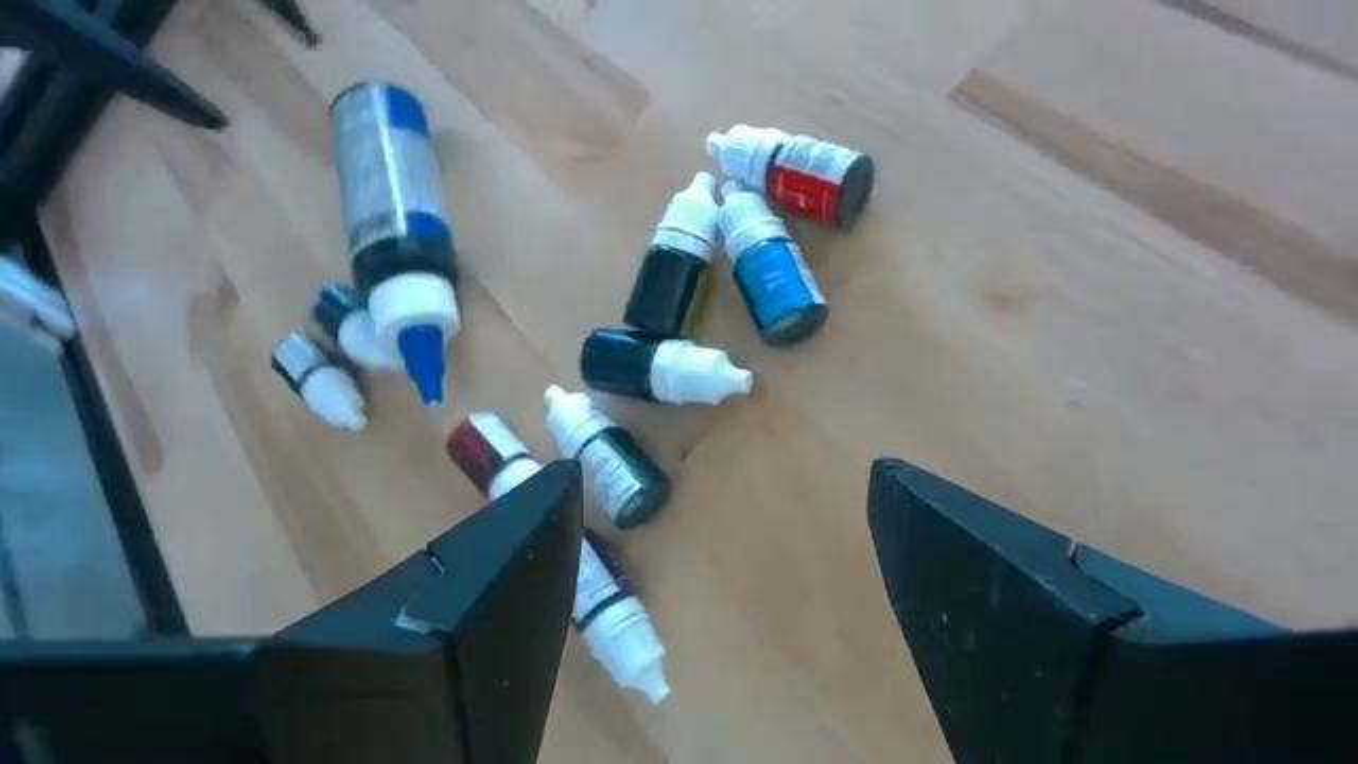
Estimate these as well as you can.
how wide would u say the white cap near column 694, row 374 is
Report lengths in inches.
0.6 inches

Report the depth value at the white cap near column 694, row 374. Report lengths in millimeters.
183 millimeters

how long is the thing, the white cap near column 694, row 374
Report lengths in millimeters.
27 millimeters

